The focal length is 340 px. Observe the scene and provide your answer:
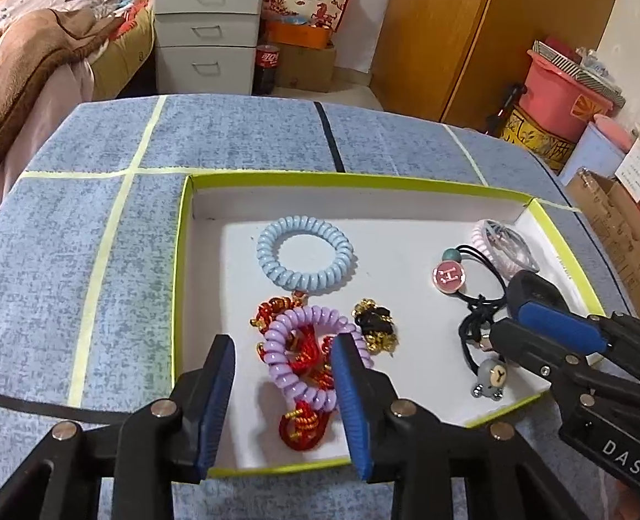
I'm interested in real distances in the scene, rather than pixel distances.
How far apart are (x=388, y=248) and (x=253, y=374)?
116 mm

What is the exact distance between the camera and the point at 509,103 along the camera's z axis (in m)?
0.909

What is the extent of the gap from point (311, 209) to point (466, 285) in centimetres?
11.3

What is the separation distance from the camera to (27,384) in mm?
107

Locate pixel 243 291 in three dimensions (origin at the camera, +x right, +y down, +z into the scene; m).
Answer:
(-0.039, 0.016, 0.171)

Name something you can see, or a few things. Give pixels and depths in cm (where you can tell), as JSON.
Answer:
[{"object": "purple spiral hair tie", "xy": [279, 361]}, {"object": "red bracelet", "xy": [303, 423]}, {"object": "grey bear bead", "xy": [488, 375], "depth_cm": 15.8}, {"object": "lime-rimmed white box", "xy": [179, 264], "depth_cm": 14.0}, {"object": "light blue spiral tie", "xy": [303, 256]}]

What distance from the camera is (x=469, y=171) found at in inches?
12.04

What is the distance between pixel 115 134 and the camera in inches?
9.12

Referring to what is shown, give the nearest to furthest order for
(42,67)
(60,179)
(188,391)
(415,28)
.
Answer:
(188,391)
(60,179)
(42,67)
(415,28)

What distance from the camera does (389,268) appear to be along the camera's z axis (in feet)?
0.665

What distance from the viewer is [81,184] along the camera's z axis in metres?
0.192

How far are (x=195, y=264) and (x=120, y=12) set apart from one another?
1.272m

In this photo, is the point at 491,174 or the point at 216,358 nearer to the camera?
the point at 216,358

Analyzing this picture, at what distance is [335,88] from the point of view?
1.546 m

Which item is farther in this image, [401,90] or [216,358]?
[401,90]

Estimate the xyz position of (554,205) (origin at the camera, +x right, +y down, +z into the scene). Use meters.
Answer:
(0.274, -0.061, 0.321)

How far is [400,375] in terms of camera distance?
16.1 cm

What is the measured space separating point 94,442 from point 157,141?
0.775 ft
